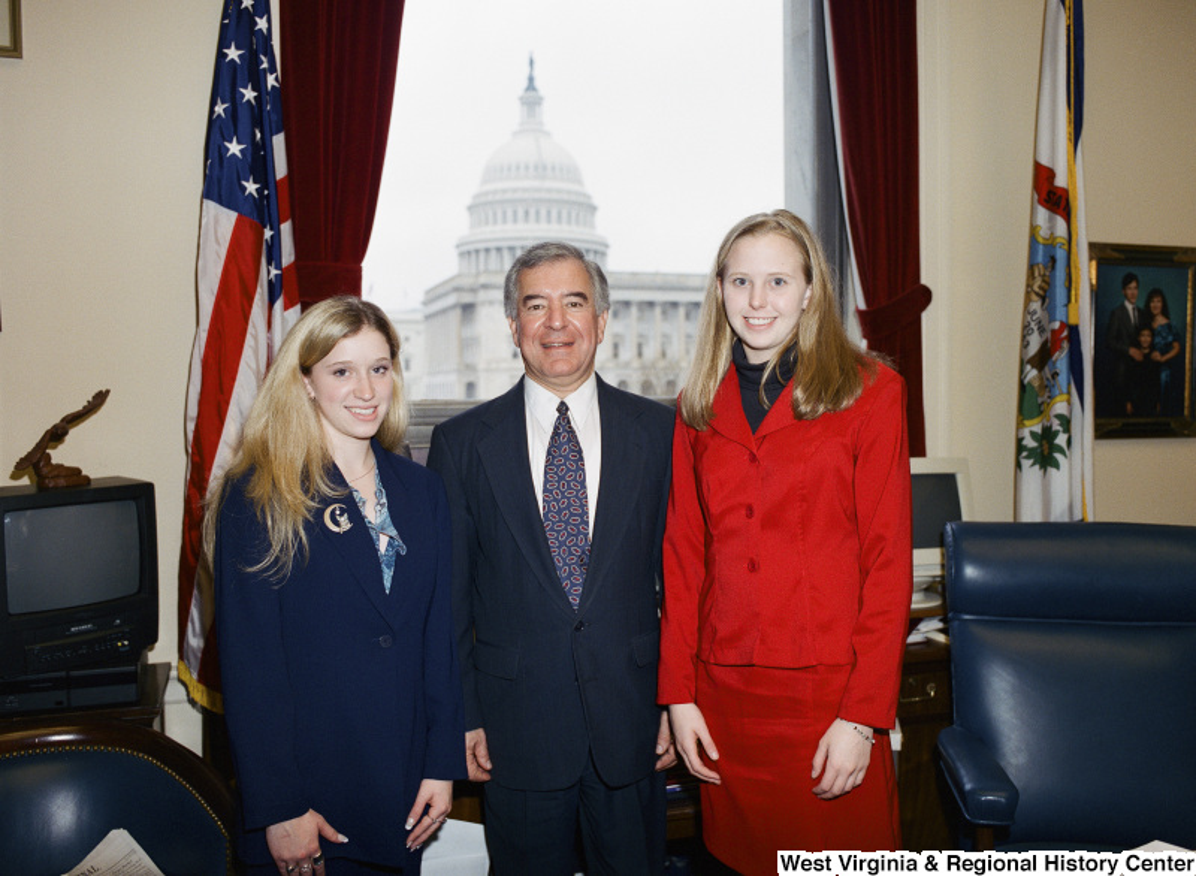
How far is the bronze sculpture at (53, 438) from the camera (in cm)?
238.9
